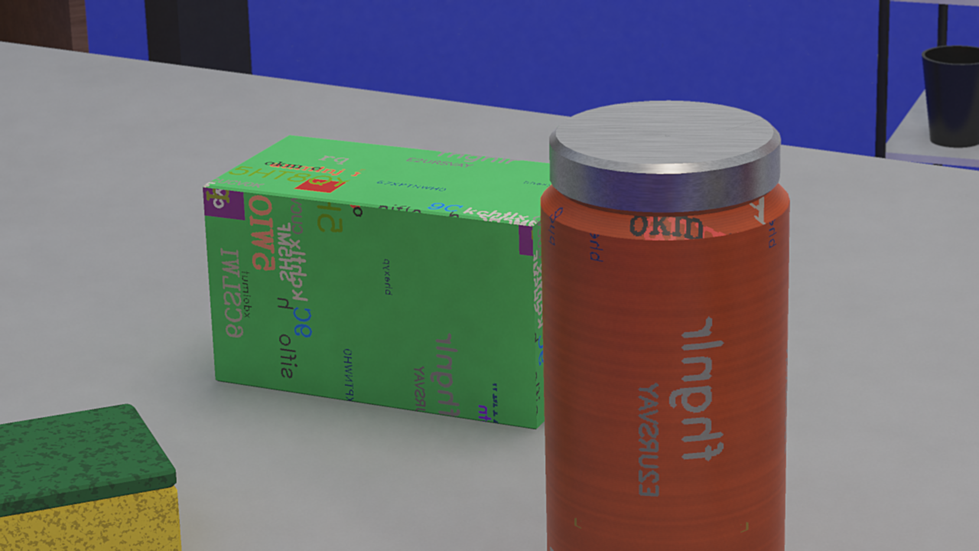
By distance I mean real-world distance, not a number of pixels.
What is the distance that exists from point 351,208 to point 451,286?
0.04 meters

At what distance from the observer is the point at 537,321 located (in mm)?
901

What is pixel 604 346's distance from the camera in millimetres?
718

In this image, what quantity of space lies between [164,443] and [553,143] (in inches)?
9.77

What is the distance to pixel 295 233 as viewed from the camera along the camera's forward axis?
0.93m

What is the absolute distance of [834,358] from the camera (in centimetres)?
97.0

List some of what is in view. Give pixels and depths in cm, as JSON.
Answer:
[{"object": "jar", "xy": [665, 330], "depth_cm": 71.1}]

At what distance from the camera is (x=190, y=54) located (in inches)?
96.90

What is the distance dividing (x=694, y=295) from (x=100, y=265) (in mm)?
438

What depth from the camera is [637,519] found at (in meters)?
0.73

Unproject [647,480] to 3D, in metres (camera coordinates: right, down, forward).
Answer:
(0.044, 0.057, 0.727)

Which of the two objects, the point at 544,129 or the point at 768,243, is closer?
the point at 768,243

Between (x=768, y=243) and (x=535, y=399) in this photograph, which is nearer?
(x=768, y=243)

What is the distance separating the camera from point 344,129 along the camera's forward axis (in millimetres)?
1264

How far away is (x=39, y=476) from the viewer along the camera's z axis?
809 millimetres

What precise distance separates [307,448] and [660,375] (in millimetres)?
221

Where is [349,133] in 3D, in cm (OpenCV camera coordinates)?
(-6.8, -6.9, 125.7)

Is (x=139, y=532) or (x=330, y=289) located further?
(x=330, y=289)
